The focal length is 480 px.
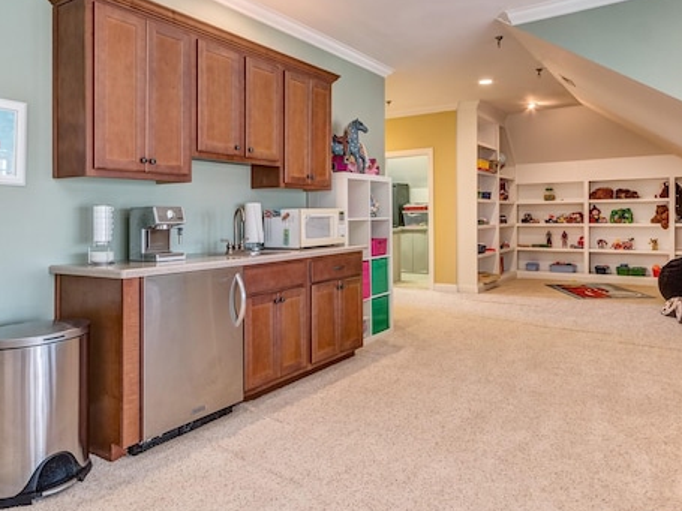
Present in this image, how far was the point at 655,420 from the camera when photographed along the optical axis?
252cm

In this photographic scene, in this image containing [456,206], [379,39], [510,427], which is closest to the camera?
[510,427]

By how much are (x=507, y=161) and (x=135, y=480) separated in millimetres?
7299

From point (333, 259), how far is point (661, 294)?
4332mm

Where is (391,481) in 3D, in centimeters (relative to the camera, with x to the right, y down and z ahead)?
(22, 94, 210)

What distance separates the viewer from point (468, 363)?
3618mm

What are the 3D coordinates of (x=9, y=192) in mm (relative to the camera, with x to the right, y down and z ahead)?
(-1574, -311, 2454)

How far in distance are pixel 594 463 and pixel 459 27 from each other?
132 inches

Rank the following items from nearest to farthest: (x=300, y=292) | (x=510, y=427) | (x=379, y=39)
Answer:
1. (x=510, y=427)
2. (x=300, y=292)
3. (x=379, y=39)

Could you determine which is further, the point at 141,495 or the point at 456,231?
the point at 456,231

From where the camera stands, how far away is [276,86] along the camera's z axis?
3411 millimetres

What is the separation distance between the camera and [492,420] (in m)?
2.63

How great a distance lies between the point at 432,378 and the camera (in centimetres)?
333

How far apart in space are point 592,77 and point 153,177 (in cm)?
343

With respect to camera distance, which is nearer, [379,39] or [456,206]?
[379,39]

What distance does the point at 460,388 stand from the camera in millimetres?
3113

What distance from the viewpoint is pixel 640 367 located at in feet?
11.0

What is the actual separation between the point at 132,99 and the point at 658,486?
3.04 metres

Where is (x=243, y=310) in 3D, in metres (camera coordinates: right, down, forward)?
(-0.55, 0.31, 2.88)

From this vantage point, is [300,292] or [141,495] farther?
[300,292]

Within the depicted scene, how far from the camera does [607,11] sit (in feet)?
10.6

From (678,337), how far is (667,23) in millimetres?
2627

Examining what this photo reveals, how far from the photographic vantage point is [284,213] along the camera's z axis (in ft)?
11.8
